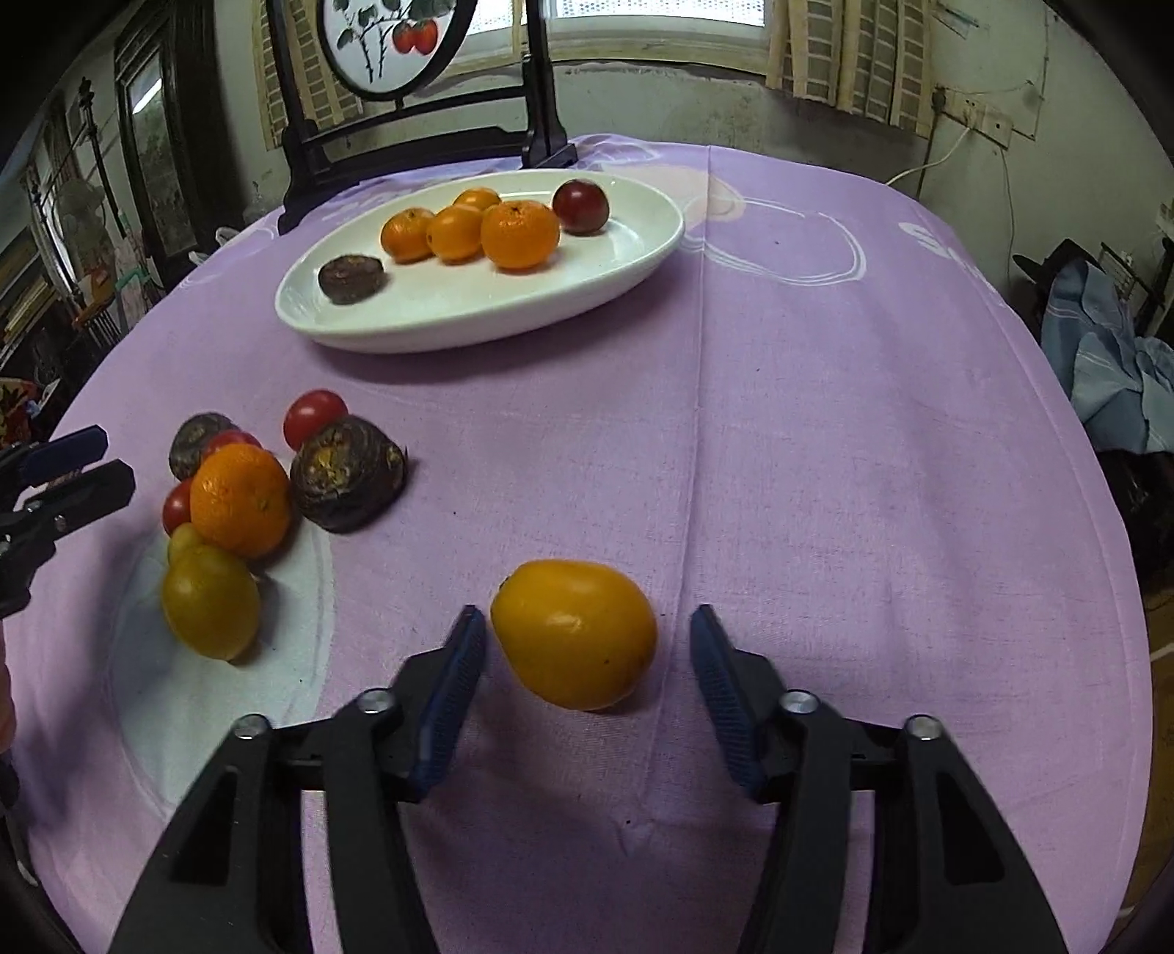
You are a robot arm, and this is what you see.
The small yellow-orange fruit is roughly thirty-nine millimetres across.
The picture puts the small yellow-orange fruit at a depth of ninety-six millimetres.
The purple cloth appears at a camera distance of one hundred fifty-eight millimetres.
